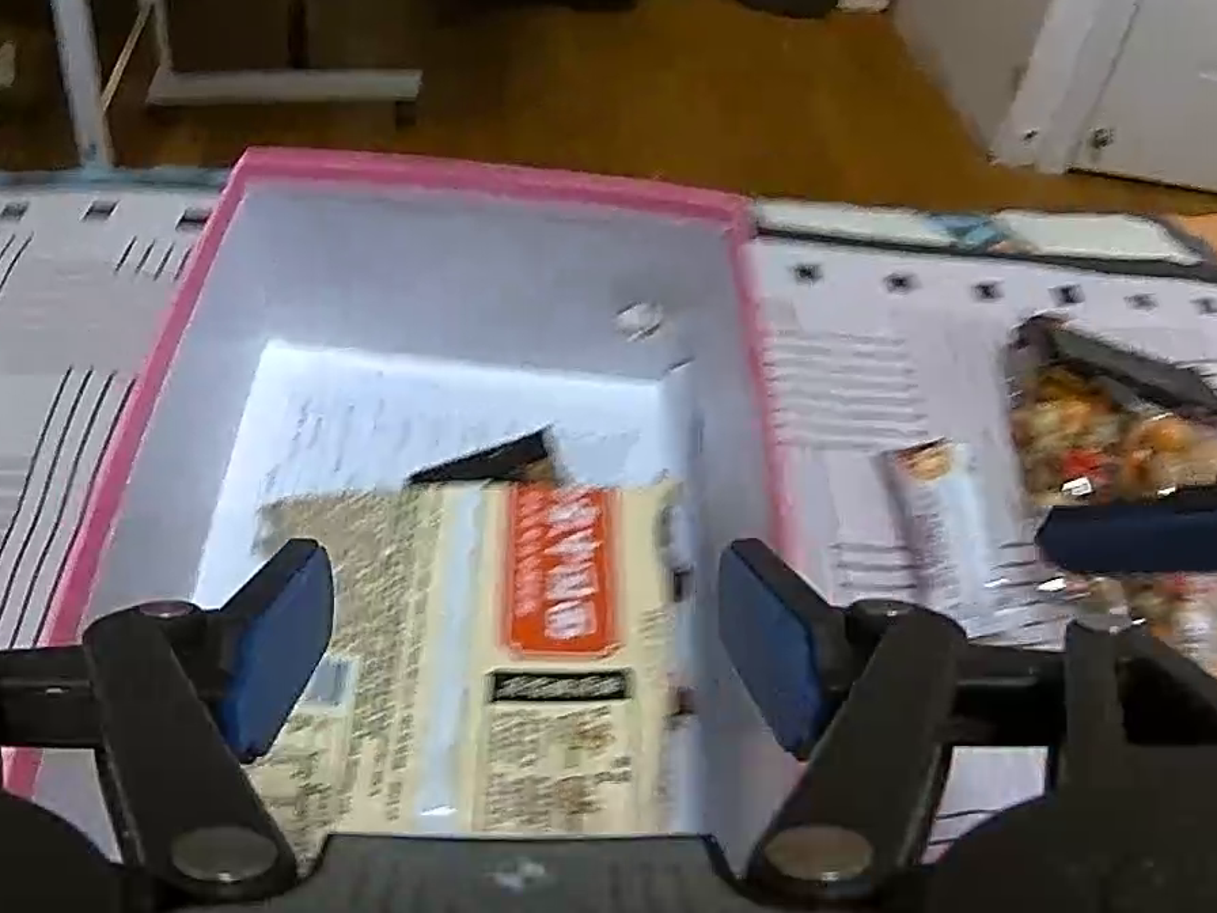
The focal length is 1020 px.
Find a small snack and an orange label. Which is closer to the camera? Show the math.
Small snack: at (935, 480), depth ≈ 40.8 cm
Orange label: at (557, 609), depth ≈ 30.2 cm
Depths: 30.2 < 40.8
Closer: orange label
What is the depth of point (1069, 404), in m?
0.44
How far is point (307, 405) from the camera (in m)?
0.44
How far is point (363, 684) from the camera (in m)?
0.28
